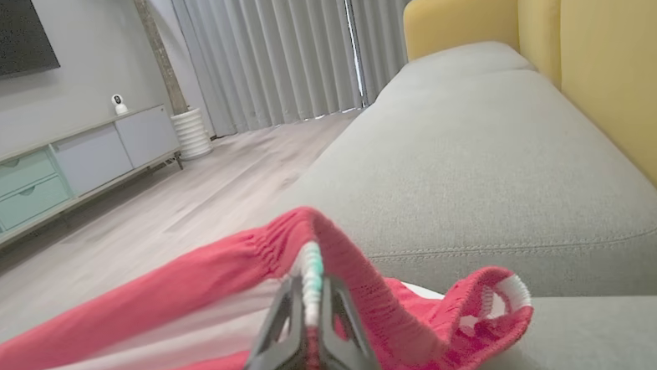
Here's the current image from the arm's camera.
Along the viewing direction, how far away is point <84, 21>? 2.94 m.
Which is further into the scene, point <252, 89> or point <62, 276>? Point <252, 89>.
For this image, determine the depth of point <72, 122>. 2.71 m.
please estimate depth for point <2, 83> 2.33 m.
Compared to point <445, 250>, how much farther from the lens is point <653, 151>? 0.11 m.
